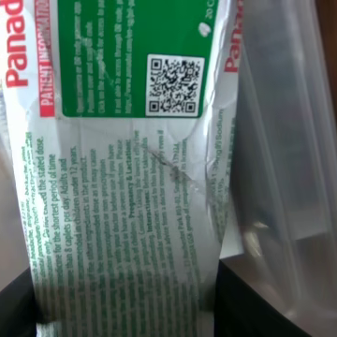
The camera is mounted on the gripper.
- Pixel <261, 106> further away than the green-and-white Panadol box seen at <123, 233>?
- yes
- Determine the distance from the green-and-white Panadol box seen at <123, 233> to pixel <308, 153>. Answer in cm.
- 14.2 centimeters
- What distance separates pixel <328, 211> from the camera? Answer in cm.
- 19.1 centimeters
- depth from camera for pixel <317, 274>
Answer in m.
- 0.203 meters
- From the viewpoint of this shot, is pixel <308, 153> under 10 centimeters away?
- no
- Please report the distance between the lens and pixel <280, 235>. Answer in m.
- 0.194 meters
